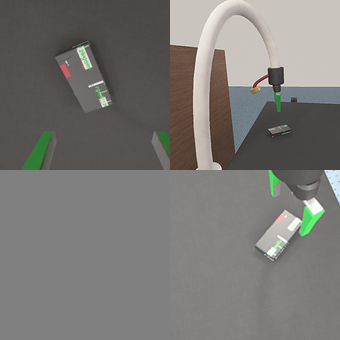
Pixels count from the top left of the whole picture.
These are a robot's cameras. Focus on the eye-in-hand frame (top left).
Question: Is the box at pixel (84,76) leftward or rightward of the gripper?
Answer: left

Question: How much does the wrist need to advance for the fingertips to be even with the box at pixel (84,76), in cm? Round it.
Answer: approx. 10 centimetres

